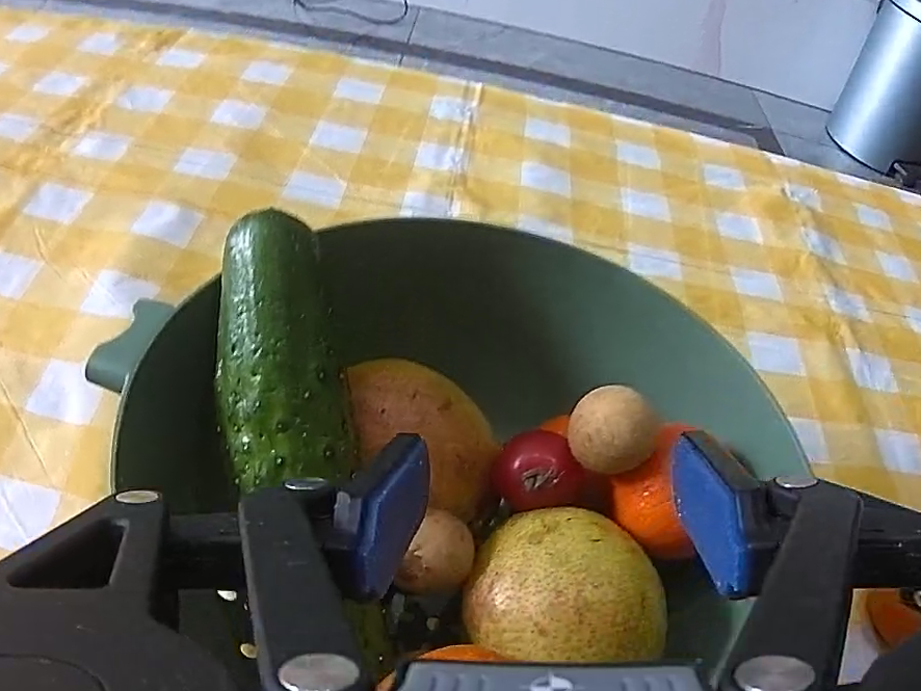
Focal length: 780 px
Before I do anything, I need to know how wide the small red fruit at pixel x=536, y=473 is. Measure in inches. 1.1 in
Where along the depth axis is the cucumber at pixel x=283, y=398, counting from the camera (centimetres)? 19.2 cm
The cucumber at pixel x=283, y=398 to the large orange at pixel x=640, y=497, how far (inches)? 4.2 in
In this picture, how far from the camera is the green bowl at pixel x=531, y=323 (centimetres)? 28.4 cm
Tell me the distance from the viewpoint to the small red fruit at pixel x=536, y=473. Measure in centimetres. 22.3 cm
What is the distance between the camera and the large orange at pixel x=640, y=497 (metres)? 0.225 m
